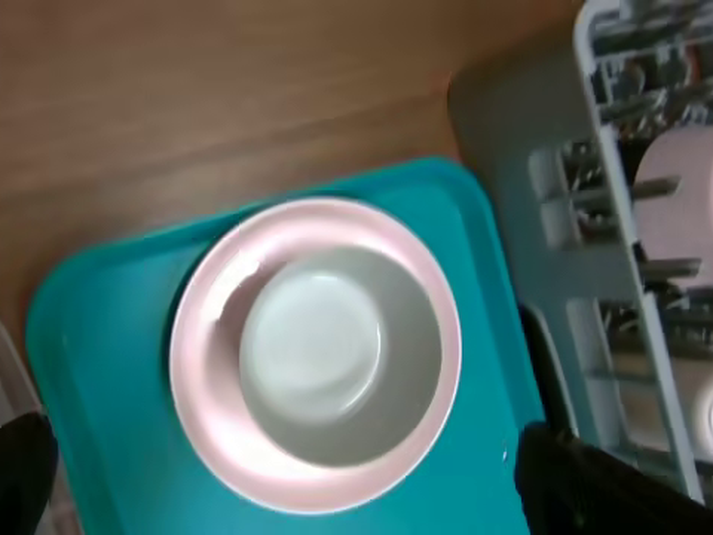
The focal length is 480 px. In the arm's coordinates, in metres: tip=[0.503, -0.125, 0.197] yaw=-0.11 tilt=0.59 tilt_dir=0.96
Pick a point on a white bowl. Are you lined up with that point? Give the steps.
White bowl: at (340, 344)
Spot straight below the gripper: (184, 345)
Offset right in the picture ≈ 0.100 m
Offset up in the picture ≈ -0.003 m
Picture right, in the arm's axes = (cos(yaw), sin(yaw)) = (cos(-0.11), sin(-0.11)) = (0.994, -0.110)
Picture up, in the arm's axes = (-sin(yaw), cos(yaw)) = (0.110, 0.994)
Move = offset right · picture right + offset up · picture up = 0.100 · (0.994, -0.110) + (-0.003) · (0.110, 0.994) = (0.099, -0.014) m
Goal = tip + move = (0.503, -0.125) + (0.099, -0.014) = (0.602, -0.139) m
Distance to move = √(0.099² + (-0.014)²) = 0.100 m
Lined up (within 0.02 m)? 0.100 ≥ 0.02, so no
